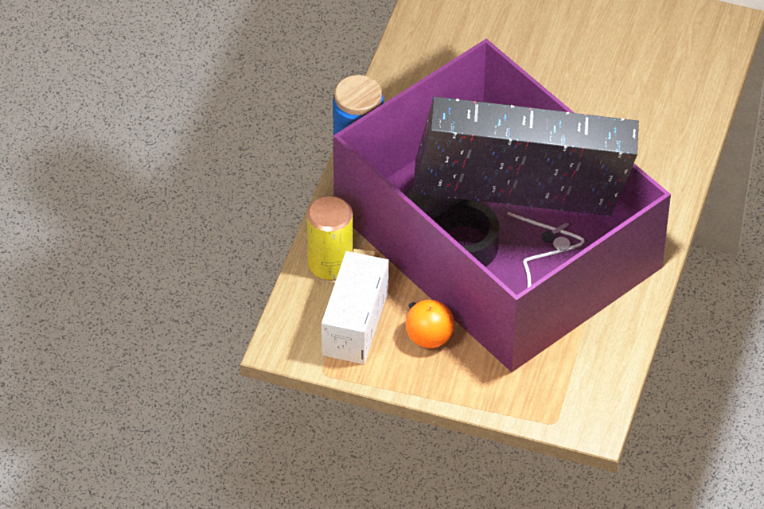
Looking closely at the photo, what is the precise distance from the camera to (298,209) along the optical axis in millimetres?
5628

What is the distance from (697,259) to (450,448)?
59.0cm

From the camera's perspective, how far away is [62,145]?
571.7cm

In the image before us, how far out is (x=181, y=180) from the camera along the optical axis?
566.7 cm

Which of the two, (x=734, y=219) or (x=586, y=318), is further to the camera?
(x=734, y=219)

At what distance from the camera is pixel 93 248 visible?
18.274 feet

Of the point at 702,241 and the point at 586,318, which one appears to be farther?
the point at 702,241

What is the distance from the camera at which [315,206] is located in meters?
4.680

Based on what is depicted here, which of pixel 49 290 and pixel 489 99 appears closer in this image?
pixel 489 99

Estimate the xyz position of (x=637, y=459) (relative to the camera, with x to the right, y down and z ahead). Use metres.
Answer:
(0.421, 0.337, 5.297)

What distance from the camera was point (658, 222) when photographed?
4664mm

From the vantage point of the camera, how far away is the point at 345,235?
4.680 meters

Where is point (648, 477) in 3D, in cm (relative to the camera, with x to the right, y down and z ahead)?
(43.6, 36.6, 527.4)

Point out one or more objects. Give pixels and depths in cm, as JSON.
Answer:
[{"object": "can", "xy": [329, 235], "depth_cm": 466.4}]

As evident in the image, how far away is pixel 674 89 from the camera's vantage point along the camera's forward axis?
4.992m

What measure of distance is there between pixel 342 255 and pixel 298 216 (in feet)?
3.002

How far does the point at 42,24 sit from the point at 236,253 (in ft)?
2.146

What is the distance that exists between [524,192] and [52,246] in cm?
122.6
